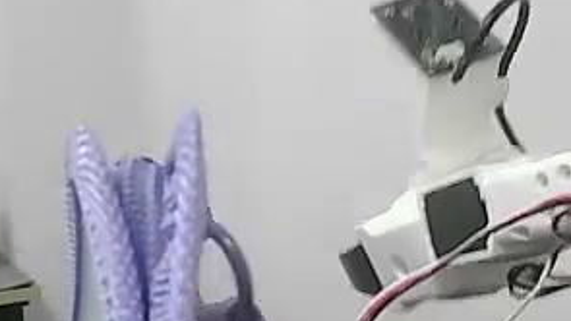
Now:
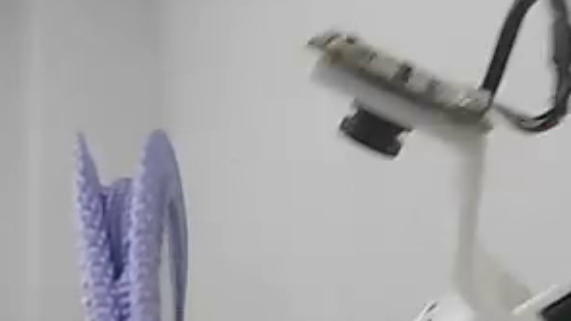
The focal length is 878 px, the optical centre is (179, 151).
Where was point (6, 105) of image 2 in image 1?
out of view
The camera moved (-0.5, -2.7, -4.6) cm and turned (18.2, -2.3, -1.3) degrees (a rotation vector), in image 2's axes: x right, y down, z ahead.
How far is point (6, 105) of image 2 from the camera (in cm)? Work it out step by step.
Match in image 1: out of view, so can't triangulate
Estimated depth ~ 227.6 cm
